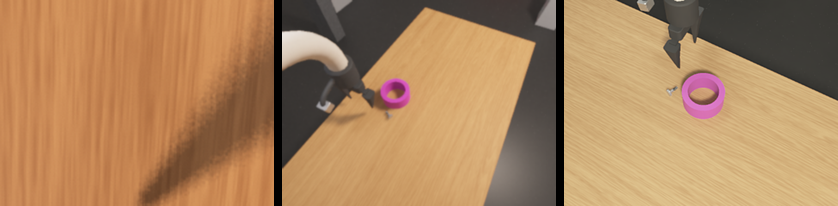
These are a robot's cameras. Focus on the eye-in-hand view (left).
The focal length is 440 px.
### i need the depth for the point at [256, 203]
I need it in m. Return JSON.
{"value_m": 0.167}

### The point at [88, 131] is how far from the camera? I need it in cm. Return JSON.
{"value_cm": 16.9}

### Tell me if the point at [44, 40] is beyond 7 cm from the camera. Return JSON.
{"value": true}

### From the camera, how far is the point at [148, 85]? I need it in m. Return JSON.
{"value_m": 0.162}

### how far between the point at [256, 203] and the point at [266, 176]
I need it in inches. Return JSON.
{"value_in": 0.5}

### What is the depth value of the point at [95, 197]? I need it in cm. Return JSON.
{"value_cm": 17.5}

